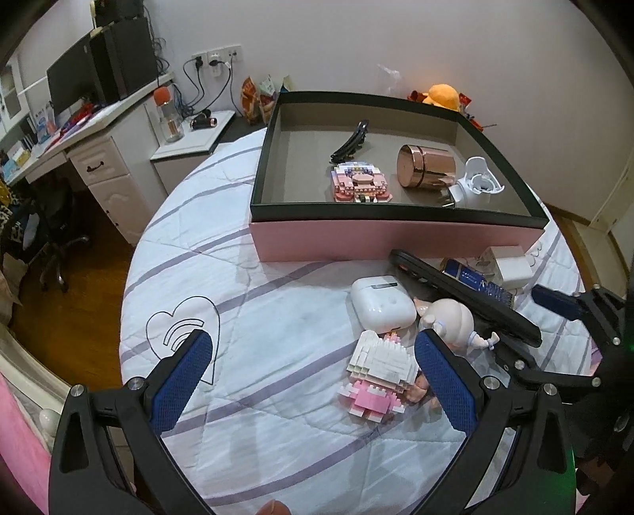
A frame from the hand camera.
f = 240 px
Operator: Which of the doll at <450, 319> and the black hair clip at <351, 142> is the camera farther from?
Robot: That's the black hair clip.
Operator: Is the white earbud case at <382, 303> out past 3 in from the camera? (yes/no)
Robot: Yes.
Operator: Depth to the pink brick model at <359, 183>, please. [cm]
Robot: Roughly 21 cm from the viewpoint.
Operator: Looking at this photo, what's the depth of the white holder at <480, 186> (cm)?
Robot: 20 cm.
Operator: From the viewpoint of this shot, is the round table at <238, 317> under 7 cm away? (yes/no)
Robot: No.
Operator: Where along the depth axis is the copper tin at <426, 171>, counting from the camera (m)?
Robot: Maybe 0.21 m.
